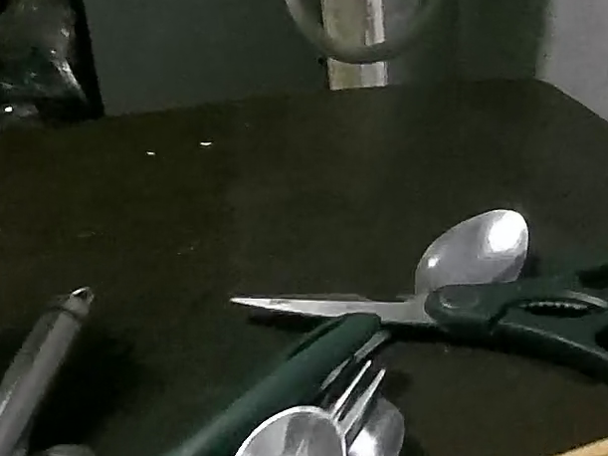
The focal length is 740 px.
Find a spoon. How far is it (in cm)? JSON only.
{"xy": [485, 249], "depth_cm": 27.9}
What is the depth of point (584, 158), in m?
0.40
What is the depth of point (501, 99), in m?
0.52
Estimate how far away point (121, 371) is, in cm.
27.2
